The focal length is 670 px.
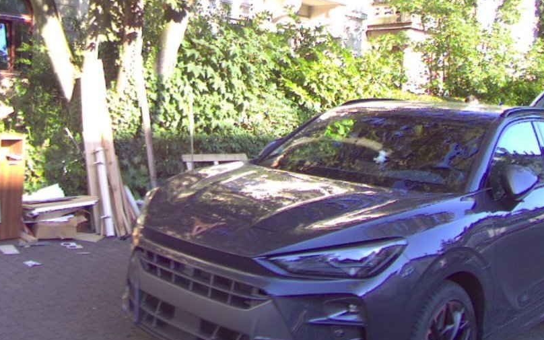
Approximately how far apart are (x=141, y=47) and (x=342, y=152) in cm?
314

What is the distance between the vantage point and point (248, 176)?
155 inches

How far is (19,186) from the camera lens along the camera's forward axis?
22.8ft

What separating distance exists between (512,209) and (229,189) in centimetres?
157

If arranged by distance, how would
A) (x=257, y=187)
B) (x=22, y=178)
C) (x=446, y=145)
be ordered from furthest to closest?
(x=22, y=178), (x=446, y=145), (x=257, y=187)

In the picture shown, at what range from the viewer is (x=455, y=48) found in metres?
22.3

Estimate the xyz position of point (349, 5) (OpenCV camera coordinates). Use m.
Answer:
(2.42, -5.13, 22.24)

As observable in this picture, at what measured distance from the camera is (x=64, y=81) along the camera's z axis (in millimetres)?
7410

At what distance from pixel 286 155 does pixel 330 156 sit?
0.45 metres

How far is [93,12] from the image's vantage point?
7.03 m

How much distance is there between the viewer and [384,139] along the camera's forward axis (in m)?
4.75

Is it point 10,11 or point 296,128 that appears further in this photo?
point 10,11

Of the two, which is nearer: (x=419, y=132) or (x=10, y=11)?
(x=419, y=132)

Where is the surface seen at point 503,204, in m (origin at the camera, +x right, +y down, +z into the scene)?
(1.24, 0.17, 4.04)

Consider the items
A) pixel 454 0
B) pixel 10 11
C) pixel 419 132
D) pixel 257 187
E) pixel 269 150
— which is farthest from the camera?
pixel 454 0

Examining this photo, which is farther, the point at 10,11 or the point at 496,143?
the point at 10,11

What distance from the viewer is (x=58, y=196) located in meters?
6.83

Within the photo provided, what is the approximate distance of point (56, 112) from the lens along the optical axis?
9.18m

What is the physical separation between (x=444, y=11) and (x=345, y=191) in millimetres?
16192

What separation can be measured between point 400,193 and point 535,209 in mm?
1064

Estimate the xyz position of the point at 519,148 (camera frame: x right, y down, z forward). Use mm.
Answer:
(1609, -149, 4912)

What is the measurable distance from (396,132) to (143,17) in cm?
341

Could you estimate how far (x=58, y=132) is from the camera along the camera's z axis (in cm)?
881
